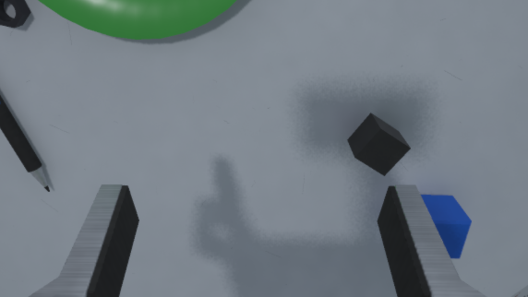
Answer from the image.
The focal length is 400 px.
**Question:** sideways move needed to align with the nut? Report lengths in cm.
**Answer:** left 13.5 cm

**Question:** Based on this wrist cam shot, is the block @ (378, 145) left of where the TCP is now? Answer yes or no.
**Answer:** no

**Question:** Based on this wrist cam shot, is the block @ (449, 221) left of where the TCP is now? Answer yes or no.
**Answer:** no

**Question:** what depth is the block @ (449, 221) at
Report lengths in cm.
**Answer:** 23.3 cm

